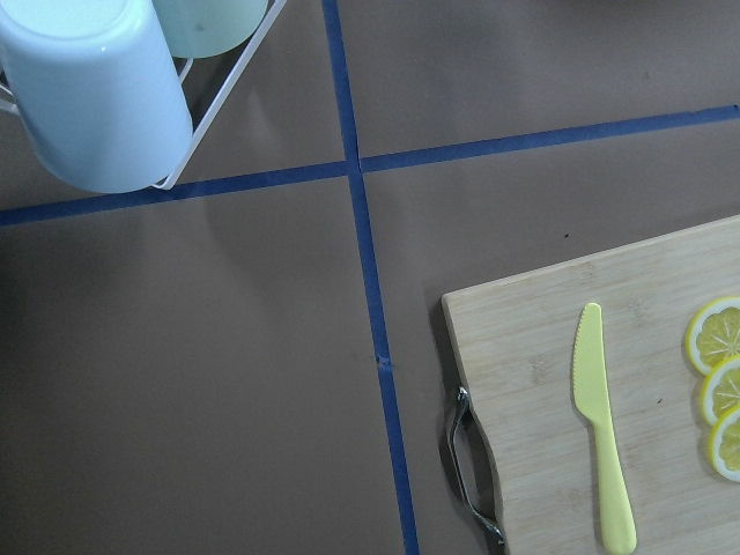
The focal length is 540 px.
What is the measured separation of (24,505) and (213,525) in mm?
127

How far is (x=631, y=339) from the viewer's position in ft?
1.185

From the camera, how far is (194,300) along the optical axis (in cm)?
36.1

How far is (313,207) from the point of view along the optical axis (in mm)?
362

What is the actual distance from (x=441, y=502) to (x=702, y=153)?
30.2cm

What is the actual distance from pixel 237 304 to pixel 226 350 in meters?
0.032

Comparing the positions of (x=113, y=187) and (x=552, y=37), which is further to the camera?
(x=552, y=37)

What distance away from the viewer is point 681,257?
360 millimetres

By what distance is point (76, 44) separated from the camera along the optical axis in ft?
0.645

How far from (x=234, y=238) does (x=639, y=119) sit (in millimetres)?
287

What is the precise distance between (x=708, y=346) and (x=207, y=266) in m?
0.341

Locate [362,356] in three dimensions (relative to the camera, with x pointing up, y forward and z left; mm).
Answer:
(-52, 368, 6)

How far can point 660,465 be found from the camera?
368mm

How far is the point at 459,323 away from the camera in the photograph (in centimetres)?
35.7

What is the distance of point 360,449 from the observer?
14.60 inches

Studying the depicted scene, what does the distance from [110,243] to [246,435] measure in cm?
15.8

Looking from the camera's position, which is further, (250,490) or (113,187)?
(250,490)

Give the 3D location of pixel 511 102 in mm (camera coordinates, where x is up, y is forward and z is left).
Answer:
(120, 363, -95)

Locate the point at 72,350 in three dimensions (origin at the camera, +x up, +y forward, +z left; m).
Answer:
(-0.047, 0.358, 0.199)

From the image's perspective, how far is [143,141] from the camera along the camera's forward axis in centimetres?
24.4
